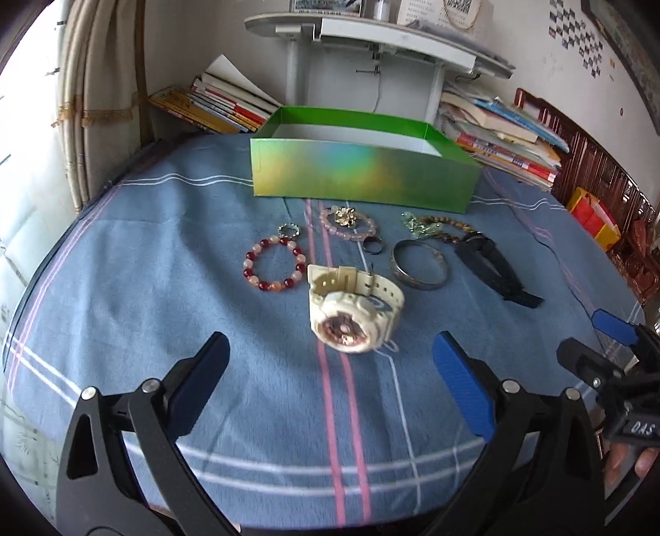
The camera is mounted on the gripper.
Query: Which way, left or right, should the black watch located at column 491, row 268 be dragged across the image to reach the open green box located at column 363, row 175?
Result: left
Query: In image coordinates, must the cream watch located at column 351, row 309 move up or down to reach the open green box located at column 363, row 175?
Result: up
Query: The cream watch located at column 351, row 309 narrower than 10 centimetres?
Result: yes
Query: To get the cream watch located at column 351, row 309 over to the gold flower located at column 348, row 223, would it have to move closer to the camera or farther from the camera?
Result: farther
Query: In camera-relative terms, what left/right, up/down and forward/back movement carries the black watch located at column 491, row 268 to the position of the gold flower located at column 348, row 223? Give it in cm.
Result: 15.4 centimetres to the left, 4.7 centimetres up, 2.5 centimetres forward
